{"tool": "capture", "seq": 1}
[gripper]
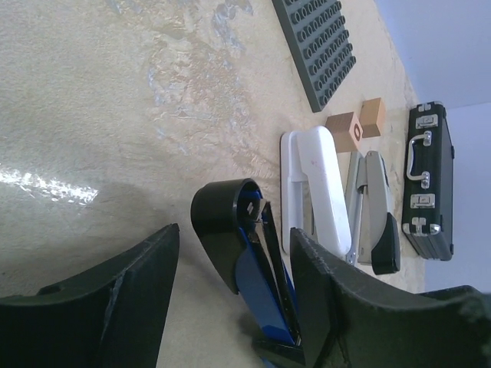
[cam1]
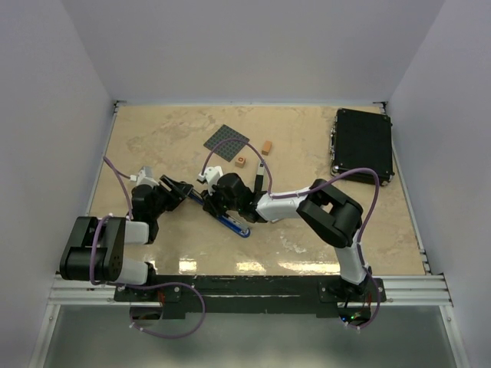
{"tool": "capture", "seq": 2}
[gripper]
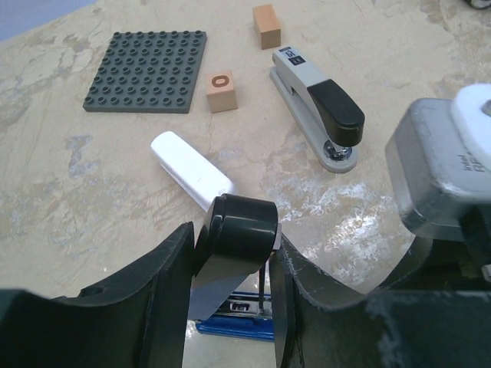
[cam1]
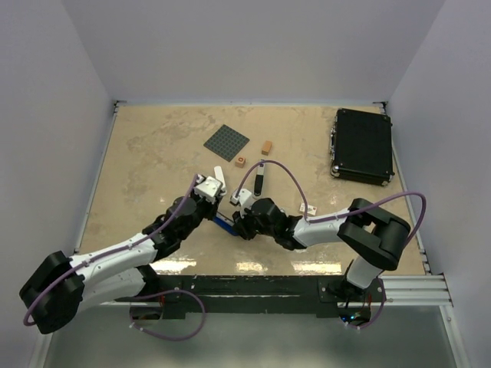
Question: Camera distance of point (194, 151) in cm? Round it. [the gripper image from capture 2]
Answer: 26

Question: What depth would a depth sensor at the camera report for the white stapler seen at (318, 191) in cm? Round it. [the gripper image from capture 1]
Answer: 23

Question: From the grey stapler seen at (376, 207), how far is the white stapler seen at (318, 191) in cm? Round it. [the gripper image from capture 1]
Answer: 14

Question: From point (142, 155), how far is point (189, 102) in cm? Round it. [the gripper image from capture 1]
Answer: 5

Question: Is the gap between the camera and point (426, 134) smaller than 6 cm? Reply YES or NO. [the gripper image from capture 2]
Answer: NO

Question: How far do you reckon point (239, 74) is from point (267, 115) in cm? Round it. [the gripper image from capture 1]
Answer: 4

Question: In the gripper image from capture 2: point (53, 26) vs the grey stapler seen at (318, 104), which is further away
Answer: point (53, 26)

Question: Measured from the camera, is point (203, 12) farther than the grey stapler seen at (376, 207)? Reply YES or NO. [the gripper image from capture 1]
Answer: NO

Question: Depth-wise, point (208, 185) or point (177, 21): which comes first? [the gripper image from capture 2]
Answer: point (208, 185)

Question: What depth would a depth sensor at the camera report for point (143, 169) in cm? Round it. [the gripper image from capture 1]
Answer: 15

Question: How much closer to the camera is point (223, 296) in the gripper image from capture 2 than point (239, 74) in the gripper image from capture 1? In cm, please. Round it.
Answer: 6

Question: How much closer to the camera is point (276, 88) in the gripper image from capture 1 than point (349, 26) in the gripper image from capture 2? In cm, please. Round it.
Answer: 12

